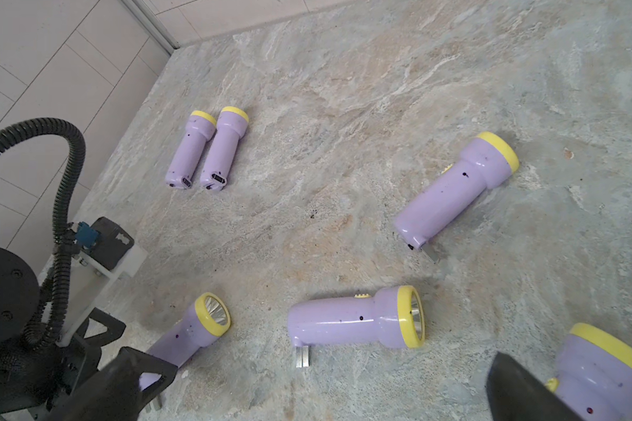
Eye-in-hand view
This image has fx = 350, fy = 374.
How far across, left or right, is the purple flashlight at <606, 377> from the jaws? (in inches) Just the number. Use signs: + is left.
-7.1
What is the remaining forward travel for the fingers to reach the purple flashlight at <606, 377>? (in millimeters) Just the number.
78
